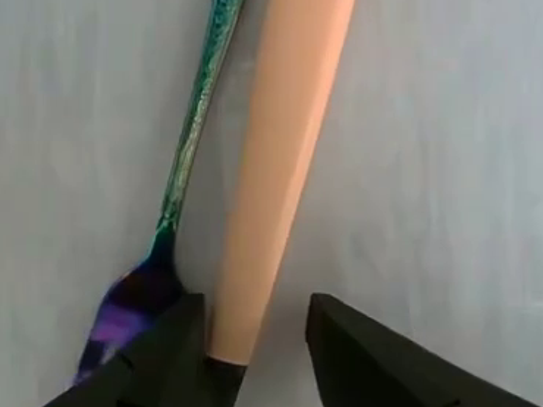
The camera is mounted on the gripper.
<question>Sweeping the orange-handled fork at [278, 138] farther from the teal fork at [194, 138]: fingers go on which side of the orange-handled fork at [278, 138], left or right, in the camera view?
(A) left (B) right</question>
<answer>A</answer>
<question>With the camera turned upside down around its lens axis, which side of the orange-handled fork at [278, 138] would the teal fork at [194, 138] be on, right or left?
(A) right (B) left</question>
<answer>A</answer>
